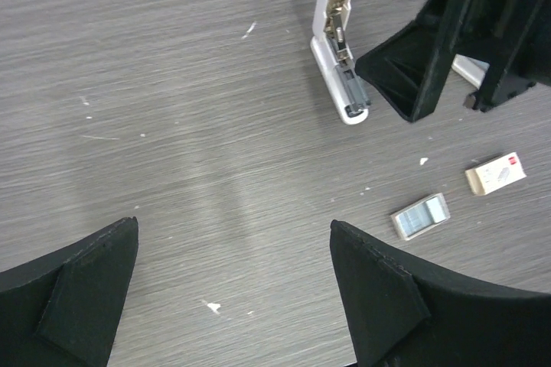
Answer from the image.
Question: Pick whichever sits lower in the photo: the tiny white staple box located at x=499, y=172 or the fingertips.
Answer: The fingertips are lower in the photo.

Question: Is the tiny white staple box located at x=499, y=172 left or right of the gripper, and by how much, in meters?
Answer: 0.291 m to the right, approximately.

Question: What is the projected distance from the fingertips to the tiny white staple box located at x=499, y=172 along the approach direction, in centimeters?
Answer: Estimated 16.1 cm.

